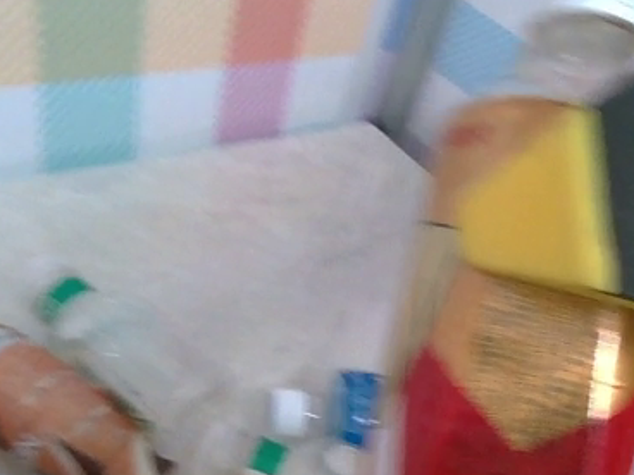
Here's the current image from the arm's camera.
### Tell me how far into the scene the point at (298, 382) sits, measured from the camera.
50.0 cm.

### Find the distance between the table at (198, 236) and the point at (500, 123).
47.4 cm.

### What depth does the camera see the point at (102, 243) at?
56.6 cm.

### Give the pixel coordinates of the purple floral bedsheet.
No purple floral bedsheet in view.

